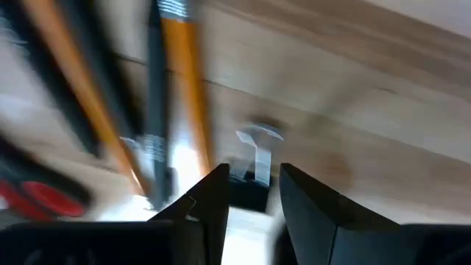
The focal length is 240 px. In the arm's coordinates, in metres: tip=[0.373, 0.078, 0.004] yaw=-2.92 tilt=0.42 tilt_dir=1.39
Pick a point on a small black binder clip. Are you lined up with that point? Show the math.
Small black binder clip: at (250, 180)
Spot straight below the gripper: (262, 148)
Gap right in the image ≈ -0.005 m
Gap up in the image ≈ -0.025 m
Image right, in the arm's axes = (cos(yaw), sin(yaw)) = (cos(-2.92), sin(-2.92)) = (-0.976, -0.220)
Image up, in the arm's axes = (-sin(yaw), cos(yaw)) = (0.220, -0.976)
Move = gap right × image right + gap up × image up = -0.005 × (-0.976, -0.220) + (-0.025) × (0.220, -0.976) = (-0.001, 0.026) m
Goal = tip + move = (0.373, 0.078) + (-0.001, 0.026) = (0.372, 0.104) m
Length of the move = √((-0.001)² + 0.026²) = 0.026 m
Lined up (within 0.02 m)? 0.026 ≥ 0.02, so no
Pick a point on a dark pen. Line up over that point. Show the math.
Dark pen: at (155, 88)
Spot straight below the gripper: (262, 148)
Gap right in the image ≈ -0.049 m
Gap up in the image ≈ 0.033 m
Image right, in the arm's axes = (cos(yaw), sin(yaw)) = (cos(-2.92), sin(-2.92)) = (-0.976, -0.220)
Image up, in the arm's axes = (-sin(yaw), cos(yaw)) = (0.220, -0.976)
Move = gap right × image right + gap up × image up = -0.049 × (-0.976, -0.220) + 0.033 × (0.220, -0.976) = (0.055, -0.021) m
Goal = tip + move = (0.373, 0.078) + (0.055, -0.021) = (0.428, 0.057) m
Length of the move = √(0.055² + (-0.021)²) = 0.059 m
Lined up before moving (within 0.02 m)? 0.059 ≥ 0.02, so no
